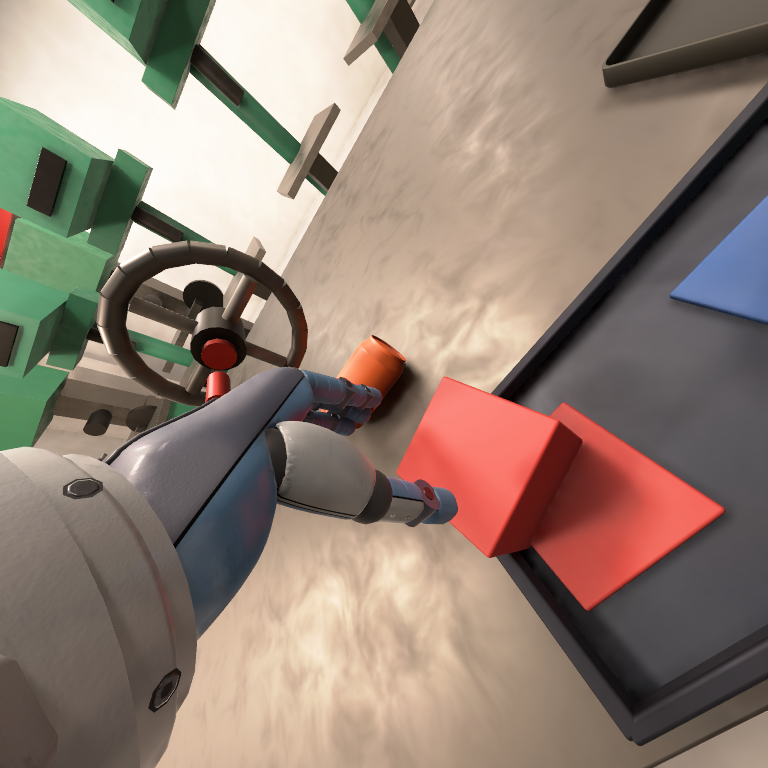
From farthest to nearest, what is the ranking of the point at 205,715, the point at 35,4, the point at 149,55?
the point at 35,4, the point at 149,55, the point at 205,715

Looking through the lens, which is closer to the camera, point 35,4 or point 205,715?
point 205,715

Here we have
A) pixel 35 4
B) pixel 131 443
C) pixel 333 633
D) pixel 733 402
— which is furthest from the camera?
pixel 35 4

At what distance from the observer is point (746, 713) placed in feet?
0.409

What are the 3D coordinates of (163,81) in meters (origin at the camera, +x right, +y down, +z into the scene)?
(-1.258, -1.726, 1.539)

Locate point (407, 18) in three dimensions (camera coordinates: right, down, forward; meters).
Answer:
(0.151, -2.355, 1.738)

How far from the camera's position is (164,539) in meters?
0.044

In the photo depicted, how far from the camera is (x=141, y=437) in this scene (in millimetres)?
63

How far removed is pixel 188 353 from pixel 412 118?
2723mm

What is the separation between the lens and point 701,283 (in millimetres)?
155

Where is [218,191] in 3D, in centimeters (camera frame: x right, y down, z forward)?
(-228.4, -265.6, 372.2)

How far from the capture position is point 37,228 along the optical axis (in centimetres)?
216.7

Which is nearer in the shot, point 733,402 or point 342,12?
point 733,402

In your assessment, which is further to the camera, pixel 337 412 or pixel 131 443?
pixel 337 412

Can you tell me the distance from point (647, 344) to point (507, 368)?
0.101 metres

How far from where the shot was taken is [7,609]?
0.026 m

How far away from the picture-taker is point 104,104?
9.683ft

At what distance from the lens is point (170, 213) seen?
3640mm

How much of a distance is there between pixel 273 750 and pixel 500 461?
0.455 m

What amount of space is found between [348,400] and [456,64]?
0.743 metres

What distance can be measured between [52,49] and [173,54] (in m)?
2.791

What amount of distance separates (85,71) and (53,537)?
5249mm

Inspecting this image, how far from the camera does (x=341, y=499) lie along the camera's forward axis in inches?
3.23
